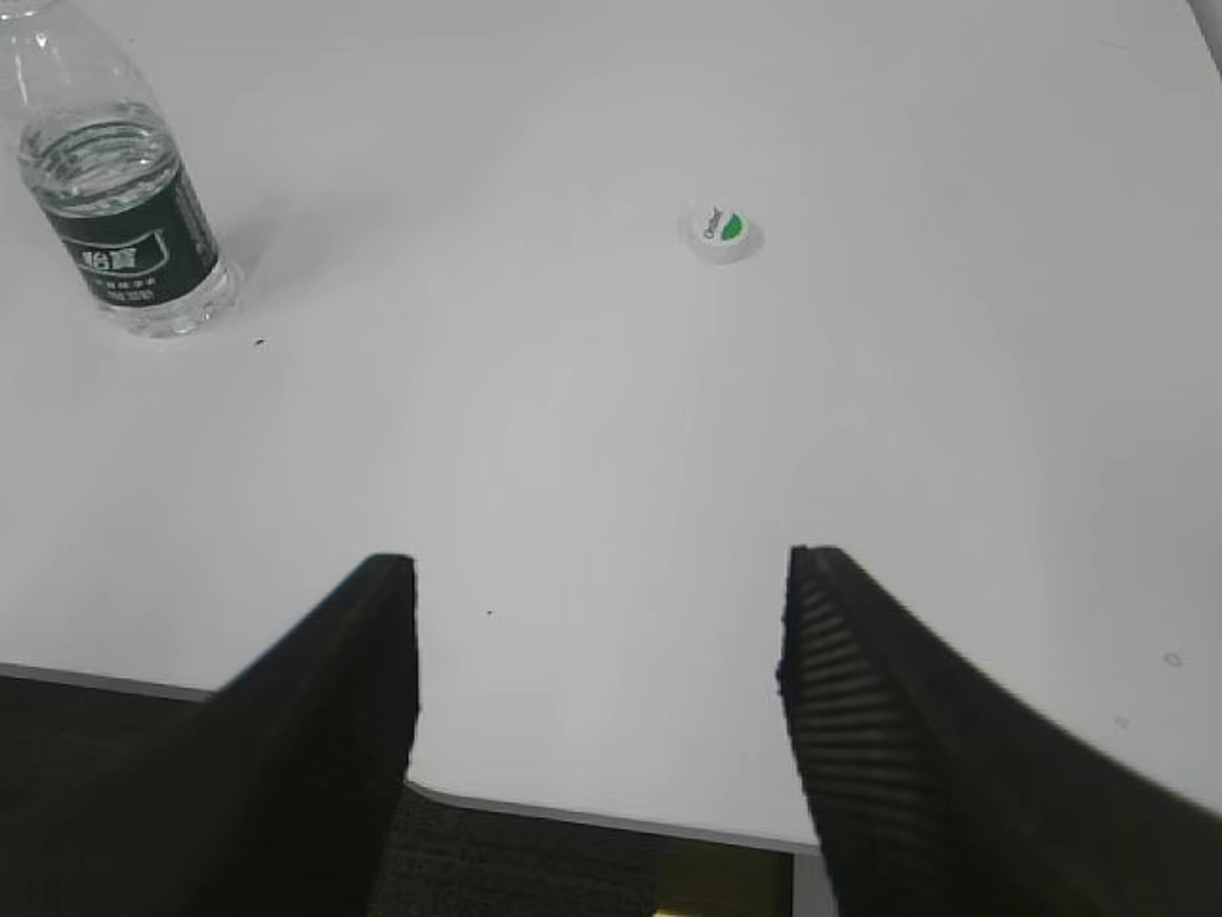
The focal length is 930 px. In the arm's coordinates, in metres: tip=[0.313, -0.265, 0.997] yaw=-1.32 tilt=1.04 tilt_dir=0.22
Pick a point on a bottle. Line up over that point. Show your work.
Bottle: at (104, 172)
Where the gripper would land: (557, 910)
Offset right in the image ≈ -0.181 m
Offset up in the image ≈ 0.244 m
Image right, in the arm's axes = (cos(yaw), sin(yaw)) = (cos(-1.32), sin(-1.32)) = (0.248, -0.969)
Image up, in the arm's axes = (-sin(yaw), cos(yaw)) = (0.969, 0.248)
Move = offset right × image right + offset up × image up = -0.181 × (0.248, -0.969) + 0.244 × (0.969, 0.248) = (0.192, 0.236) m
Target = tip + move = (0.313, -0.265) + (0.192, 0.236) = (0.505, -0.029) m
Distance to move = √(0.192² + 0.236²) = 0.304 m
Lined up to begin with (within 0.02 m)? 0.304 ≥ 0.02, so no
